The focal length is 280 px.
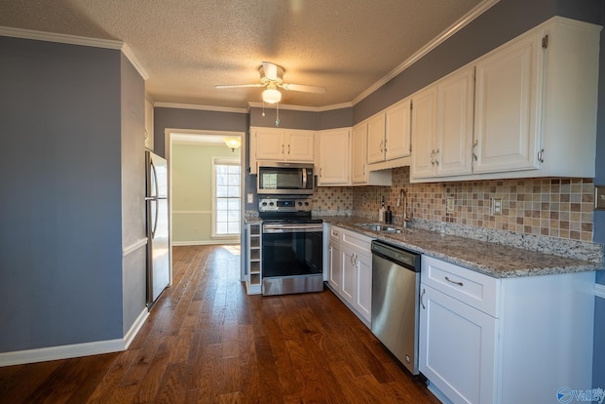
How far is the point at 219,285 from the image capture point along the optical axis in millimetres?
3786

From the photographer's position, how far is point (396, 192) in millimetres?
3140

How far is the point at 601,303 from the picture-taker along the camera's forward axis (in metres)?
1.38

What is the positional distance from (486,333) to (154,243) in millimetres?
3023

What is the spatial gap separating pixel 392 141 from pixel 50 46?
2918 millimetres

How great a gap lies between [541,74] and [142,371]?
3.04 m

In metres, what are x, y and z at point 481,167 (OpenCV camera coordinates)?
(1.11, -0.22, 1.70)

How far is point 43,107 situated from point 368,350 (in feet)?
10.3

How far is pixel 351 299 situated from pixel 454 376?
1.37 meters

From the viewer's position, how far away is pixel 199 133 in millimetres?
3850

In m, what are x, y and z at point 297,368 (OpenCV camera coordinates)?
(-0.04, 1.21, 2.02)

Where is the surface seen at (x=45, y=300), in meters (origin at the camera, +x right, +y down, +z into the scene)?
(-1.96, 0.75, 2.12)

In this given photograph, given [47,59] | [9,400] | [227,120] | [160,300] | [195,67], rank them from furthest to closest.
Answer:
[227,120] > [160,300] > [195,67] > [47,59] > [9,400]

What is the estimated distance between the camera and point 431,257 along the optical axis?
5.62 ft

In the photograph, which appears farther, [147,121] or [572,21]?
[147,121]

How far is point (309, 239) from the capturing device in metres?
3.46

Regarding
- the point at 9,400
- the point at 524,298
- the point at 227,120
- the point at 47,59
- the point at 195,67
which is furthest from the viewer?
the point at 227,120

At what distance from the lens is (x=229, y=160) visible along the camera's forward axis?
678 cm

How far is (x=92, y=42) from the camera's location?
7.06 ft

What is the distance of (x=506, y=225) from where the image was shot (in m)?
1.85

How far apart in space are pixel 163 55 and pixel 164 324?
2478 millimetres

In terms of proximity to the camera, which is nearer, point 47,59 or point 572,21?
point 572,21

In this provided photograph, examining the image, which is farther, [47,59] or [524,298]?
[47,59]
